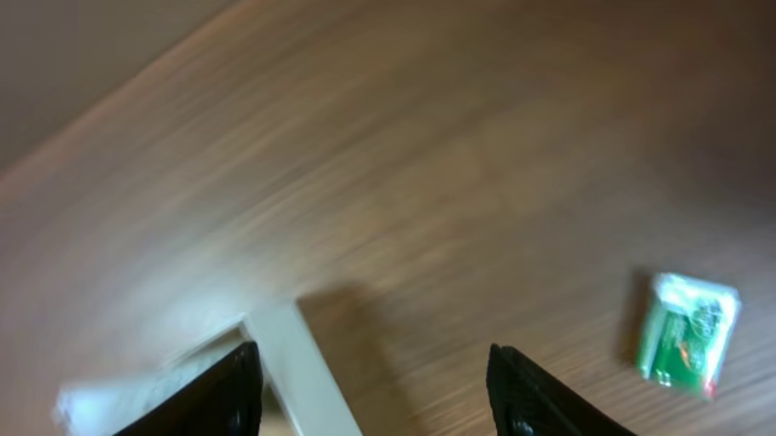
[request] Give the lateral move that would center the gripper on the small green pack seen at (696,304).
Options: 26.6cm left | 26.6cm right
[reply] 26.6cm right
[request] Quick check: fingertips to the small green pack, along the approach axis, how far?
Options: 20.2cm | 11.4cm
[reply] 20.2cm
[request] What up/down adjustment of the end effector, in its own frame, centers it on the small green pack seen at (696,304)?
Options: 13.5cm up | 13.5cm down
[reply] 13.5cm down
